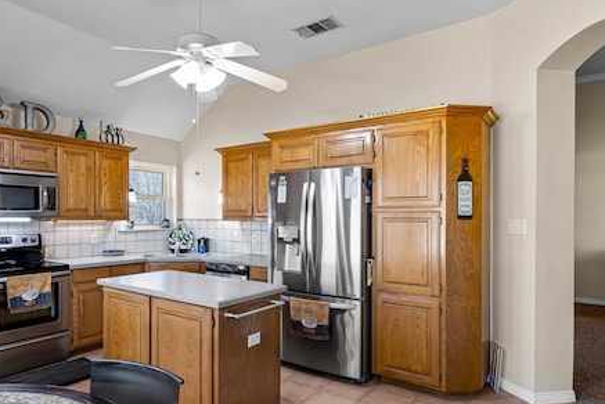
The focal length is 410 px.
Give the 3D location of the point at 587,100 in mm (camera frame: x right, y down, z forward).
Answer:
(3744, -1331, 6166)

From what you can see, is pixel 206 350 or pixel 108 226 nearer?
pixel 206 350

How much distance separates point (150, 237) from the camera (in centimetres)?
516

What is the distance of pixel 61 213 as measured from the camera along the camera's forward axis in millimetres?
3864

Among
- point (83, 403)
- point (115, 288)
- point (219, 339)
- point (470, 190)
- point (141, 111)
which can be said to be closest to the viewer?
point (83, 403)

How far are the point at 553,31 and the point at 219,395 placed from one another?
3.25 metres

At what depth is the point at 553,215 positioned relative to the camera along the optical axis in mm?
3225

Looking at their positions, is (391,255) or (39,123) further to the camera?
(39,123)

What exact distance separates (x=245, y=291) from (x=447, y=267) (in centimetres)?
155

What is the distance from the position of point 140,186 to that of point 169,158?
55 centimetres

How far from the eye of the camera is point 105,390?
57.5 inches

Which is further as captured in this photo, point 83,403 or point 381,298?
point 381,298

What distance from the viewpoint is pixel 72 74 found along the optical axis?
3.87 meters

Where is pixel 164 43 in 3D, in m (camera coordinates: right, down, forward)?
(-1.29, -1.45, 3.77)

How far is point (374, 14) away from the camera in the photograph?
3592 mm

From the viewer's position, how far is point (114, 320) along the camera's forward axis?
8.96ft

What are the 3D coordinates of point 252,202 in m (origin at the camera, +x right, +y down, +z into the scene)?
(-0.58, 0.02, 4.61)

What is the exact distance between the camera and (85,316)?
375 cm

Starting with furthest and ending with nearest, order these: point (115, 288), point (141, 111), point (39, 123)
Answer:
1. point (141, 111)
2. point (39, 123)
3. point (115, 288)

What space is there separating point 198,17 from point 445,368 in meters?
3.27

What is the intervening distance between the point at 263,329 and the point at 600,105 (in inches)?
227

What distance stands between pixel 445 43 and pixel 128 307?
3345 millimetres

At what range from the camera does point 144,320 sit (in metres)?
2.54
